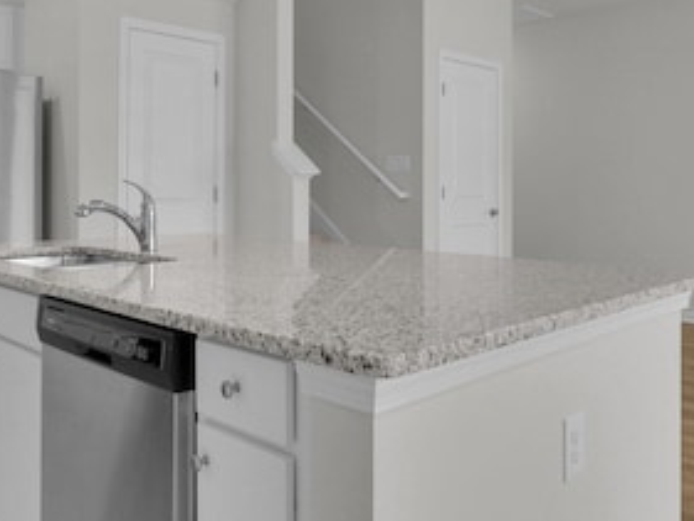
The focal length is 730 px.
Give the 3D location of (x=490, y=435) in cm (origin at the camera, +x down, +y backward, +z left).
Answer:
(28, -121, -23)

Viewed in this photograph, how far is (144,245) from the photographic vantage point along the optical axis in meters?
2.26

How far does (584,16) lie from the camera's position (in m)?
6.26

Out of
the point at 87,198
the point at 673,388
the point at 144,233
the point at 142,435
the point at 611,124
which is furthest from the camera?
the point at 611,124

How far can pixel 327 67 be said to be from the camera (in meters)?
5.37

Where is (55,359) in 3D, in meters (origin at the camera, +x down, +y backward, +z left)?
(0.21, -1.64, 0.64)

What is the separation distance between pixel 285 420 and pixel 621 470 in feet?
2.76

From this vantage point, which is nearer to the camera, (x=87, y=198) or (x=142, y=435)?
(x=142, y=435)

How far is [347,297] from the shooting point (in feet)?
4.63

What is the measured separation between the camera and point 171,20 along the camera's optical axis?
4.10 m

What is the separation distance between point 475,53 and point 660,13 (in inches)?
71.0

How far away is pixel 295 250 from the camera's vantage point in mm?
2364

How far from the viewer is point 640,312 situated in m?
1.63

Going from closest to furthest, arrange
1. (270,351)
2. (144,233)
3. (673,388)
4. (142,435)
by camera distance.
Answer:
(270,351) < (142,435) < (673,388) < (144,233)

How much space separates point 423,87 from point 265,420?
12.8 ft

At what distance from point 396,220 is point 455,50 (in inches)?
49.4

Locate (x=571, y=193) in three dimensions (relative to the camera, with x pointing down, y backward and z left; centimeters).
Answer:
(-61, -650, -199)

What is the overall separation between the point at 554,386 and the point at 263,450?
1.79ft

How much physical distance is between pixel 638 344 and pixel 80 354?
1.19m

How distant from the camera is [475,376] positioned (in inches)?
45.9

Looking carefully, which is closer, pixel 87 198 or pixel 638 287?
pixel 638 287

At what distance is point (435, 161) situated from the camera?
4880 mm

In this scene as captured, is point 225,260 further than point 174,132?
No
